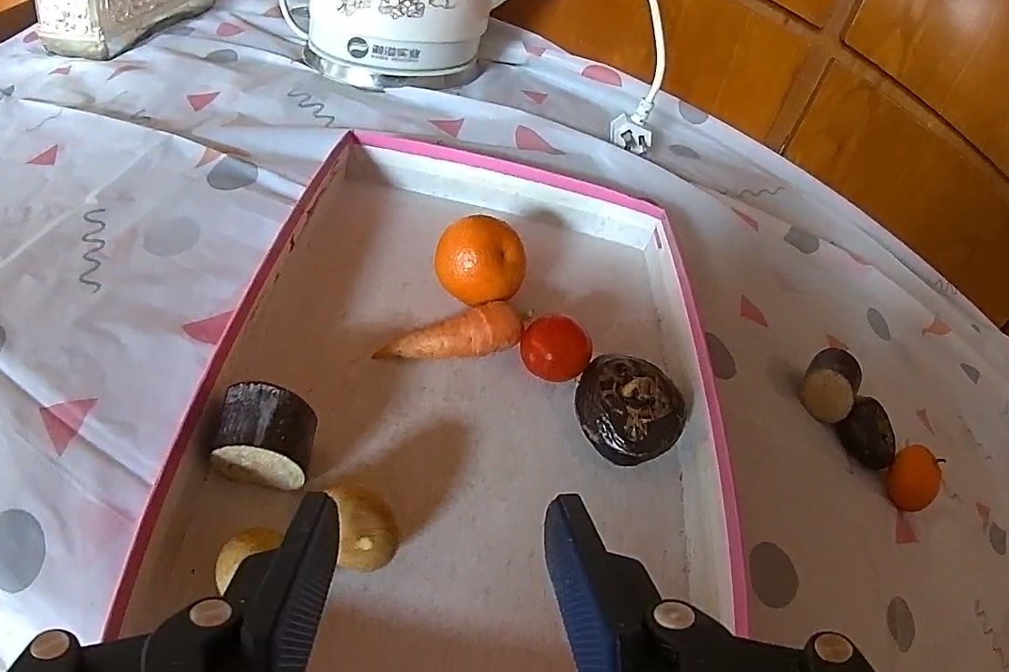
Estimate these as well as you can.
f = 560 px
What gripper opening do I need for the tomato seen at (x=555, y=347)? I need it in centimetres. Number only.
2.9
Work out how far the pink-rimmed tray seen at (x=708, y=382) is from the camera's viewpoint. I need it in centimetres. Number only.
21.4
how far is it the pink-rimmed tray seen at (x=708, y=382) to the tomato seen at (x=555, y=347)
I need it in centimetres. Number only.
6.7
